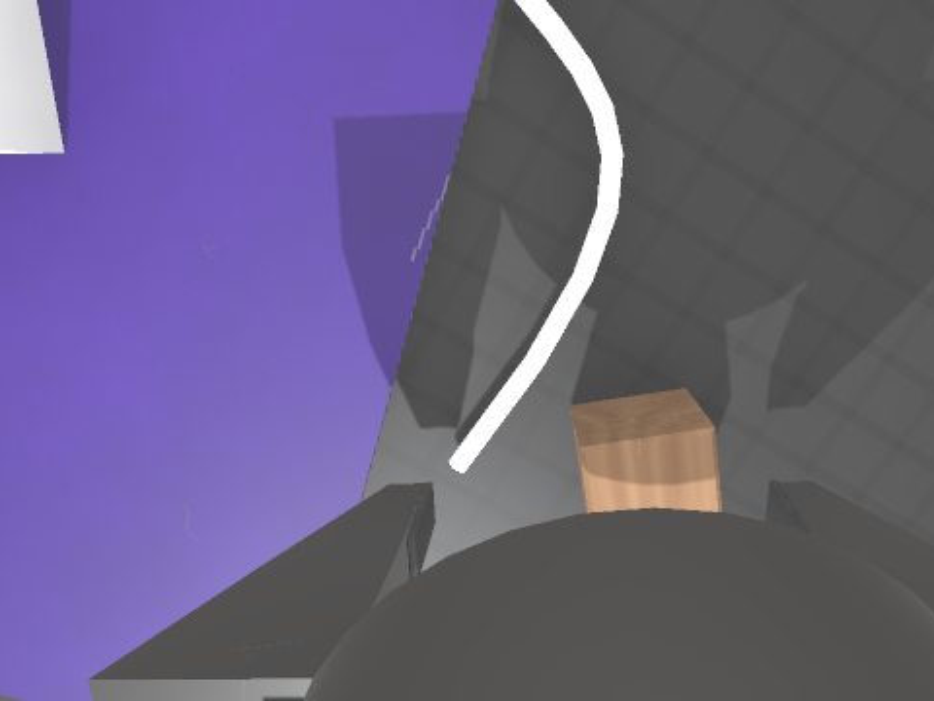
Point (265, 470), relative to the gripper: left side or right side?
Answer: Left
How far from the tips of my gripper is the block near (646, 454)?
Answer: 1.9 centimetres
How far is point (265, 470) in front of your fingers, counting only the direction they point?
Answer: 1.2 centimetres
